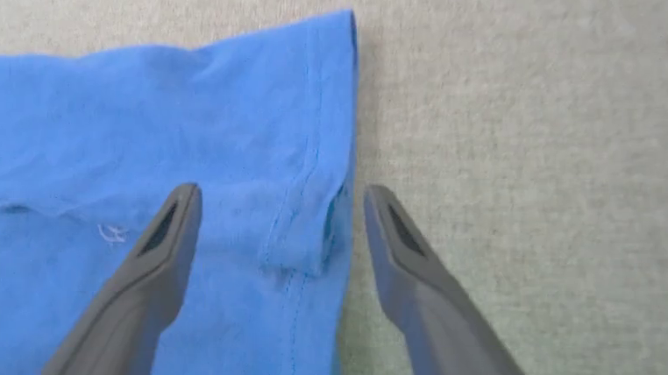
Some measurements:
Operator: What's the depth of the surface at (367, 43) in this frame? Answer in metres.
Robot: 0.176
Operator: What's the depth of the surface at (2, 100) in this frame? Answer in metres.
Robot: 0.196
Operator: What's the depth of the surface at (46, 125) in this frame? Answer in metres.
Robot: 0.187
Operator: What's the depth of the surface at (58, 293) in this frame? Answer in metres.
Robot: 0.164
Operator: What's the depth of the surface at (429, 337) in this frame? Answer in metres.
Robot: 0.075
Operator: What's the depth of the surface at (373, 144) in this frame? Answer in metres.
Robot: 0.160
